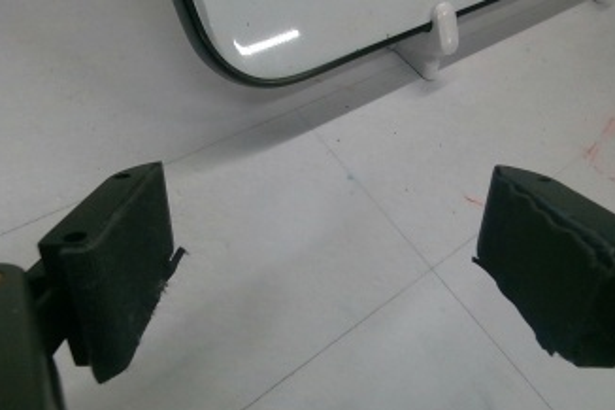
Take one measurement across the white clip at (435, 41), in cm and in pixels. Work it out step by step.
Physical size ≈ 2.9 cm
Edge pixels: (411, 66), (455, 22)
Apparent size = √((455 - 411)² + (66 - 22)²) = 62 px
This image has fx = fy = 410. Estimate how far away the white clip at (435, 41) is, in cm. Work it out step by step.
Distance from the camera = focal length · physical size / apparent size = 410 · 2.9 / 62 = 19.2 cm
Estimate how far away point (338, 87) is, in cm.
20.2
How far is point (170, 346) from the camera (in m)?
0.132
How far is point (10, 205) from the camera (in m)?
0.146
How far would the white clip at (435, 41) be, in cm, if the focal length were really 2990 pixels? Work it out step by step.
Distance from the camera = focal length · physical size / apparent size = 2990 · 2.9 / 62 = 139.9 cm
